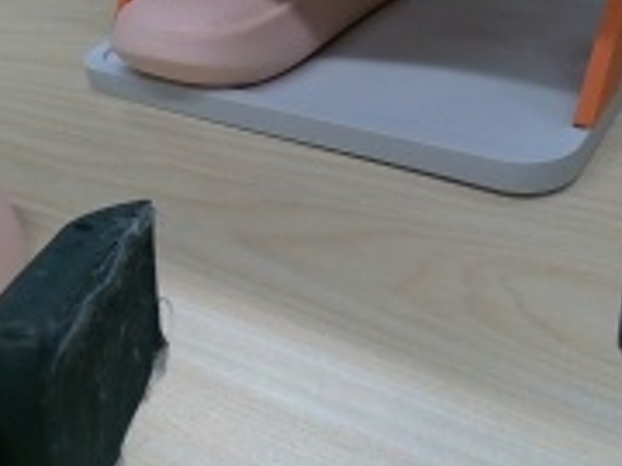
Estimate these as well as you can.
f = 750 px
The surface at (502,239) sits 0.241 m from the camera.
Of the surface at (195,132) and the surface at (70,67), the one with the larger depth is the surface at (70,67).
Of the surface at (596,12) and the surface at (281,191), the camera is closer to the surface at (281,191).
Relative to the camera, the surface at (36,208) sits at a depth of 0.285 m.
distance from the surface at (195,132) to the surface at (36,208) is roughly 0.072 m
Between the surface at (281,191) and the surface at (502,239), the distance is 0.082 m.
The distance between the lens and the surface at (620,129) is 0.285 m.
